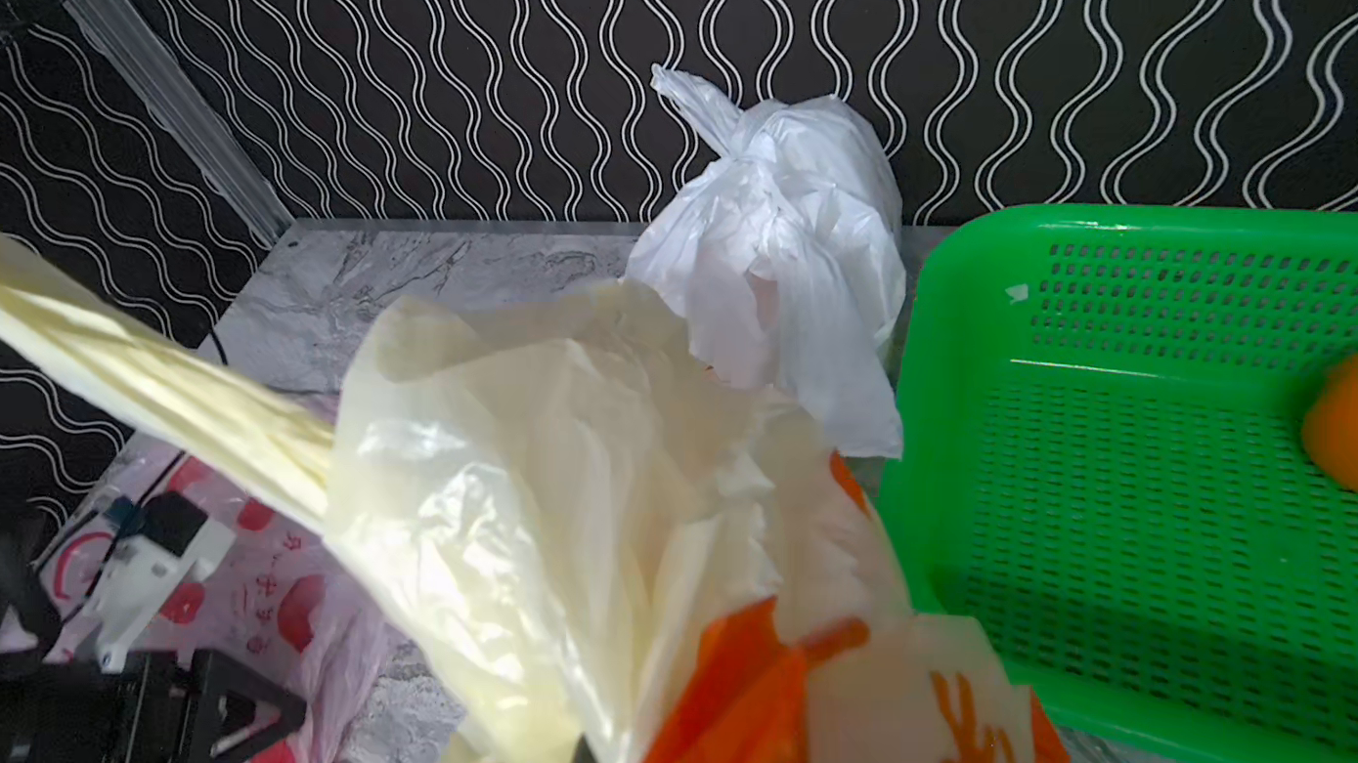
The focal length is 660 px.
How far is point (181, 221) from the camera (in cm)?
73.3
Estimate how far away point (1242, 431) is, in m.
0.38
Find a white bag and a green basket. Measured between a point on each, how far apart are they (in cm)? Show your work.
White bag: at (766, 250), depth ≈ 34.7 cm
Green basket: at (1346, 649), depth ≈ 31.6 cm
Difference across the image ≈ 33.1 cm
Depth difference = 34.7 - 31.6 = 3.1 cm
Distance = √(difference across the image² + depth difference²) = √(33.1² + 3.1²) = 33.2 cm
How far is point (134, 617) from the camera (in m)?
0.36
